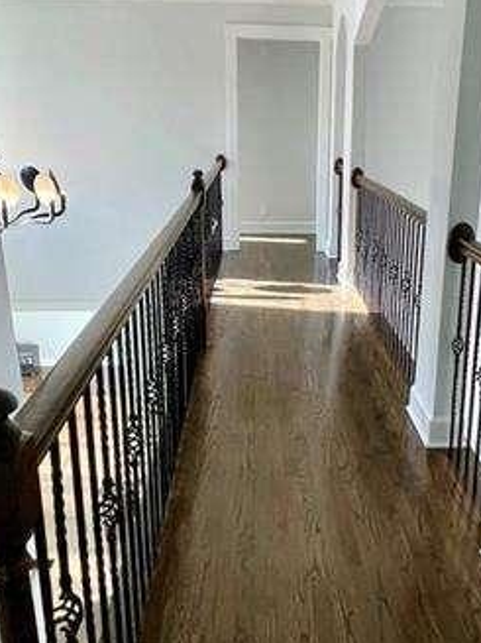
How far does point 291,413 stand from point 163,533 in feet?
3.41

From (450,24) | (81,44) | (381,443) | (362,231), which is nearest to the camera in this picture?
(450,24)

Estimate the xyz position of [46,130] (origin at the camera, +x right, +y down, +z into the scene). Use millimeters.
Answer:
(-1903, -1909, 6450)

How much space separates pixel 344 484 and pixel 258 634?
82 cm

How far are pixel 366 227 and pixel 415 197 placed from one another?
6.97 feet

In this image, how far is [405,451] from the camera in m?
2.73

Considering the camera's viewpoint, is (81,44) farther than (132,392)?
Yes

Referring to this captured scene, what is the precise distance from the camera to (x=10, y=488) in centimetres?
80

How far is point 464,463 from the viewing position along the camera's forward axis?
8.59 ft

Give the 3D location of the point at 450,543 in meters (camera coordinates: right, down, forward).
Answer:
(0.72, 0.75, 2.12)

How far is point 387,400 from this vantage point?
10.7ft

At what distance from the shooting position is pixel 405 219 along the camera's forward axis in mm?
3607

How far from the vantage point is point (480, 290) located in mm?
2444

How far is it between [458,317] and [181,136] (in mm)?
4464

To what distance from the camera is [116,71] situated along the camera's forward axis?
20.6ft

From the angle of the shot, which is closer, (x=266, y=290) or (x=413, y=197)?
(x=266, y=290)

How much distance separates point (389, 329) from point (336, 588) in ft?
7.99

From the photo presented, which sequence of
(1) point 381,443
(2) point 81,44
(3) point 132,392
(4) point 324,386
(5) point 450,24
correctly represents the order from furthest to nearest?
(2) point 81,44 > (4) point 324,386 > (1) point 381,443 > (5) point 450,24 > (3) point 132,392

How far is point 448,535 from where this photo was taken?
216 cm

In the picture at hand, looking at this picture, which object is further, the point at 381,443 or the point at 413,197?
the point at 413,197

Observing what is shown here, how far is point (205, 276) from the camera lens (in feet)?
14.3

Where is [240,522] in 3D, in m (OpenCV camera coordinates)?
(0.01, 0.71, 2.27)

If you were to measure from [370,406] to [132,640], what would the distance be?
70.5 inches
